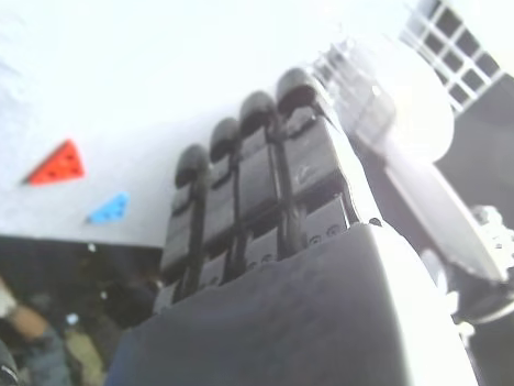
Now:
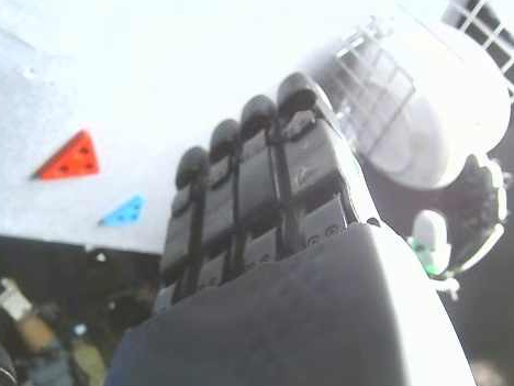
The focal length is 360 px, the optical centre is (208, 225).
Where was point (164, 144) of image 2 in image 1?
[145, 148]
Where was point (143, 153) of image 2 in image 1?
[125, 156]
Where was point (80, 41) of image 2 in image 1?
[63, 64]
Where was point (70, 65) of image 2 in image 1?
[55, 85]
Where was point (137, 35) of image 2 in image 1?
[115, 56]
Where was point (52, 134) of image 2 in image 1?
[39, 145]
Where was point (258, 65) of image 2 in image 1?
[231, 74]
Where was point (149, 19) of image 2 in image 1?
[125, 41]
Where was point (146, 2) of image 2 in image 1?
[122, 28]
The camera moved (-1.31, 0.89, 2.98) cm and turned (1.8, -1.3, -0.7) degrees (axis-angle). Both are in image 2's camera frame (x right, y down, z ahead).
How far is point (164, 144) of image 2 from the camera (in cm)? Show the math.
Same point in image 1: (145, 148)
Lens distortion: small
With the camera's turn undone = (145, 148) rotated by (-1.8, 1.3, 0.7) degrees = (155, 159)
Shift in y = 159 - 144 = 15 px
Pixels from centre = 159 - 225 = -66 px
Depth = (focal length * move down - pixels from centre * move ahead) / shift = (360 * 0.89 - (-66) * 2.98) / 15 = (320.4 - (-196.68)) / 15 = 517.08 / 15 = 34.5 cm
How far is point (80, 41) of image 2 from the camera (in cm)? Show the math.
Same point in image 1: (63, 64)
Lens distortion: small
With the camera's turn undone = (63, 64) rotated by (-1.8, 1.3, 0.7) degrees = (76, 77)
Shift in y = 77 - 41 = 36 px
Pixels from centre = 77 - 225 = -148 px
Depth = (focal length * move down - pixels from centre * move ahead) / shift = (360 * 0.89 - (-148) * 2.98) / 36 = (320.4 - (-441.04)) / 36 = 761.44 / 36 = 21.2 cm
